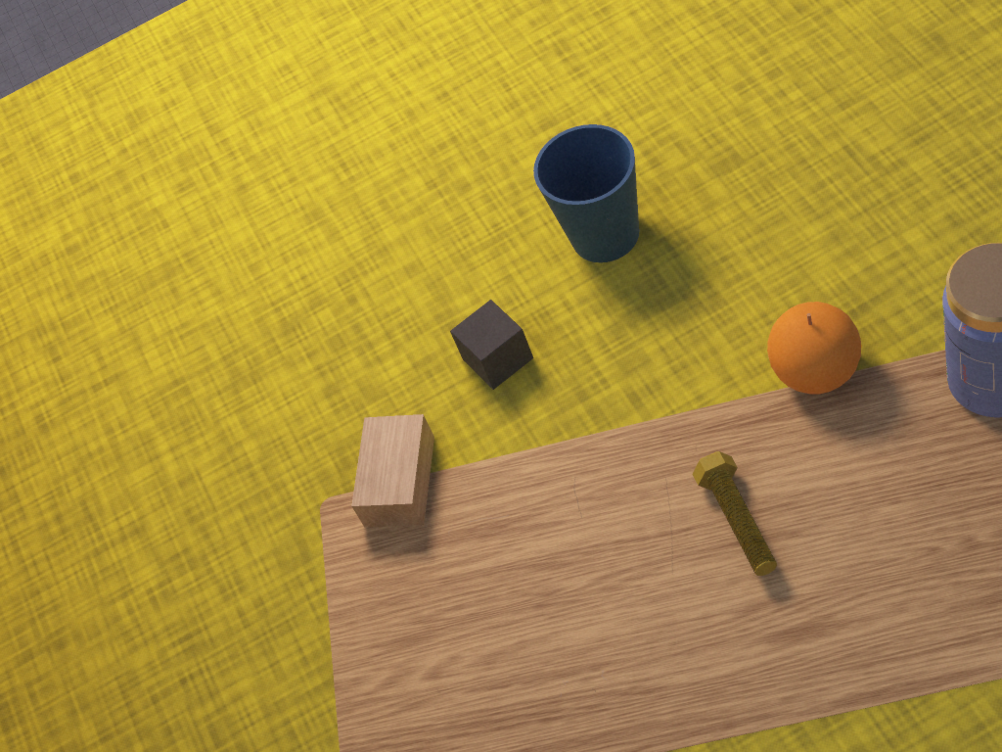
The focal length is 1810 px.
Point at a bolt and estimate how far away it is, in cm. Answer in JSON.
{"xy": [735, 509], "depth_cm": 117.1}
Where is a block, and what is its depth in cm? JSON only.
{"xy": [492, 344], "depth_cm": 126.8}
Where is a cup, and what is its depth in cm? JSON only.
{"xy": [588, 176], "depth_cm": 133.2}
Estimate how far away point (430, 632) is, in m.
1.20
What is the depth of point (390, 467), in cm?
124.0
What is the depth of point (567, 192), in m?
1.33
